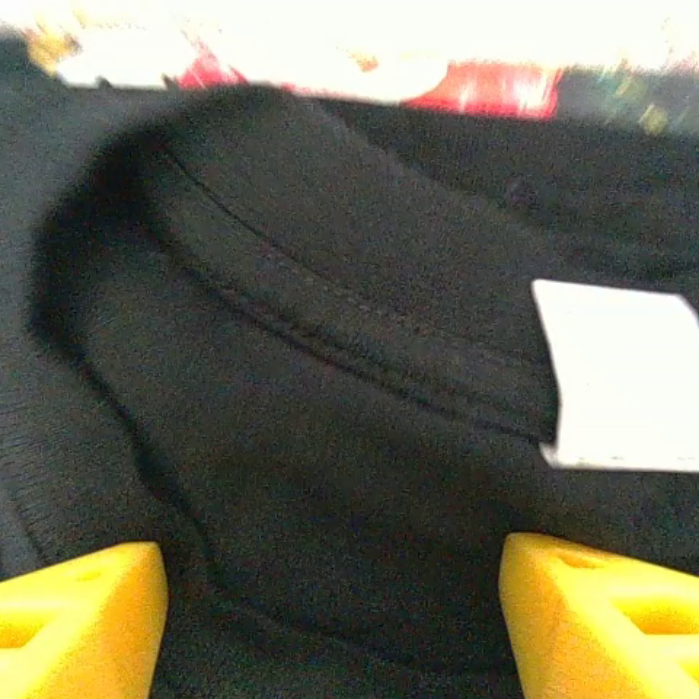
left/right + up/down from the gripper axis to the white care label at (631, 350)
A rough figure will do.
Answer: right 0.04 m and up 0.04 m
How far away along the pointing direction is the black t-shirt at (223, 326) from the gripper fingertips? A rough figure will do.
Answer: 0.01 m
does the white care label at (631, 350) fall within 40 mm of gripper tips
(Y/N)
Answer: N
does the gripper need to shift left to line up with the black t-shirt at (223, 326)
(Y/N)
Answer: Y
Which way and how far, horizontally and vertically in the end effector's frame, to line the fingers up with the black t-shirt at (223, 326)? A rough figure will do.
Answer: left 0.02 m and up 0.04 m
